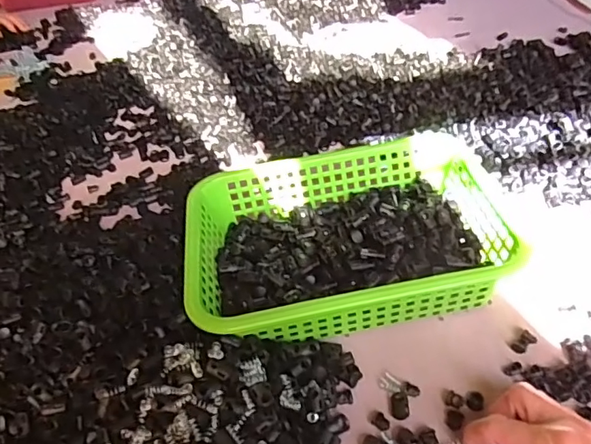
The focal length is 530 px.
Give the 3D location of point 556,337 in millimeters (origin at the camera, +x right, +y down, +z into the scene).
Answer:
(232, 103, 462)

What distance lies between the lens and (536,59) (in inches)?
34.09

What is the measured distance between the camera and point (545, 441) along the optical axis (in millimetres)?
333

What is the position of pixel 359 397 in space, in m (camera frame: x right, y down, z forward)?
(0.054, 0.147, 0.442)

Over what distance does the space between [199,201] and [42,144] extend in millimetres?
394

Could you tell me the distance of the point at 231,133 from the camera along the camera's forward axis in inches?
30.93

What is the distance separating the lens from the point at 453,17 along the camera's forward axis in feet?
3.773

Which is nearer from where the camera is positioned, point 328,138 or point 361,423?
point 361,423

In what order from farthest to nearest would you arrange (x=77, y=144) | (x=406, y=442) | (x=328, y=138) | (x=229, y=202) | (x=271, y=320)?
(x=77, y=144) > (x=328, y=138) > (x=229, y=202) > (x=271, y=320) > (x=406, y=442)

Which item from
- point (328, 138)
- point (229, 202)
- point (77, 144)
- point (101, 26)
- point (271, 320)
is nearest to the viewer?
point (271, 320)

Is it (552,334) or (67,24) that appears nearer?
(552,334)

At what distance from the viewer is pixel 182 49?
1.008 m

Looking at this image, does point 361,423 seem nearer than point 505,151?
Yes

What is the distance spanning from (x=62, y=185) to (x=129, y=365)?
1.331ft

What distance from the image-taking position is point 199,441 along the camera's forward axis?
14.93 inches

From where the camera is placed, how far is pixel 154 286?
516 mm

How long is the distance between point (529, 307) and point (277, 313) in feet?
0.781

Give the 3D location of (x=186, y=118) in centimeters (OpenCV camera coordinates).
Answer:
(-16.9, -16.0, 82.3)

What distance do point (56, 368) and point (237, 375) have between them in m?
0.161

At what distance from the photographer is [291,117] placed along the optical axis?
0.765m

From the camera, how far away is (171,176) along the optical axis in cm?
73.2

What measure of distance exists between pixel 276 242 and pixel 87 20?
1117mm

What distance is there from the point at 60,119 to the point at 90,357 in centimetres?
54.6
